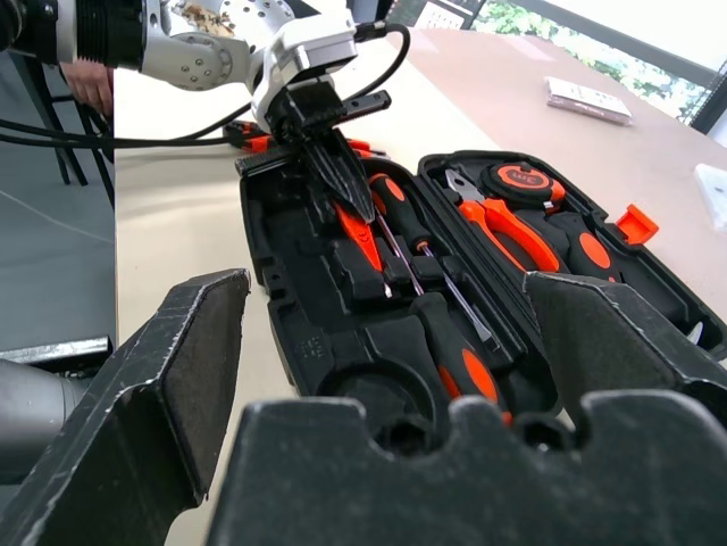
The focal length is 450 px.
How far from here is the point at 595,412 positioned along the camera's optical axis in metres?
0.051

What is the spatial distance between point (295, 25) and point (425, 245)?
0.160 m

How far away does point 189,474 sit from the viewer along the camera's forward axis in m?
0.065

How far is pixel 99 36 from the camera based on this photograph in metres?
0.292

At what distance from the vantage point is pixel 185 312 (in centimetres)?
7.0

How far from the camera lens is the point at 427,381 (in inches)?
9.12

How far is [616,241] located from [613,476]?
35.7 cm

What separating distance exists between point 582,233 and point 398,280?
167 mm

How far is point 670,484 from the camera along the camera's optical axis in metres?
0.042

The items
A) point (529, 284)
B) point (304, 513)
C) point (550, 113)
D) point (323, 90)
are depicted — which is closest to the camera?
point (304, 513)

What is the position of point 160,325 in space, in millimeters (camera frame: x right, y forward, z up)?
(-30, 67, -8)

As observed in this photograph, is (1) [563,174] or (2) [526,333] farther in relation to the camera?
(1) [563,174]

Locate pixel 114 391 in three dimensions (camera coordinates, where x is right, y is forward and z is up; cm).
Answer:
(-3.1, 5.7, -1.5)

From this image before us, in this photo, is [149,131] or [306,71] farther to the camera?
[149,131]

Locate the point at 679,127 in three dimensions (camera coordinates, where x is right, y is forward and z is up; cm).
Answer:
(50.9, 70.2, 22.8)

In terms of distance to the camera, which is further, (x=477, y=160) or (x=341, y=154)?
(x=477, y=160)

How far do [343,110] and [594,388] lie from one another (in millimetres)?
266

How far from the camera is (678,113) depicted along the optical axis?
0.770 m

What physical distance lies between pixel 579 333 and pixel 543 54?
3.174ft

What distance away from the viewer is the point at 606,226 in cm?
35.9

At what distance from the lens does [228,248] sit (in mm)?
315

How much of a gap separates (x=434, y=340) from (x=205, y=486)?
7.63 inches

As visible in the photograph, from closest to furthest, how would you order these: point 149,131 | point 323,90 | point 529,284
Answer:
point 529,284, point 323,90, point 149,131
